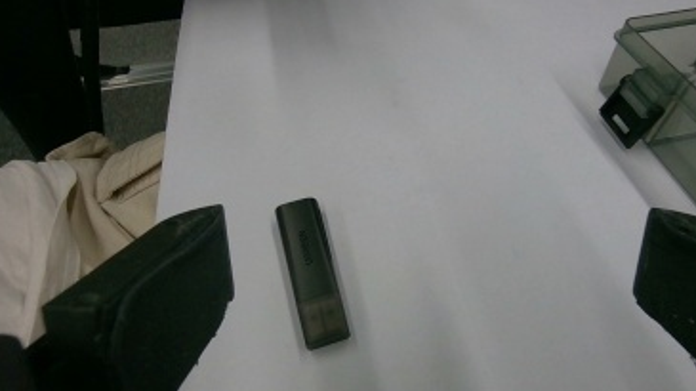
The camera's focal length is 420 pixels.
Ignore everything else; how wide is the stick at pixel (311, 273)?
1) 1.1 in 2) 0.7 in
2) 0.7 in

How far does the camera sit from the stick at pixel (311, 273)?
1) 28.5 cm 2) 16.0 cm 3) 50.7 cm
2) 16.0 cm

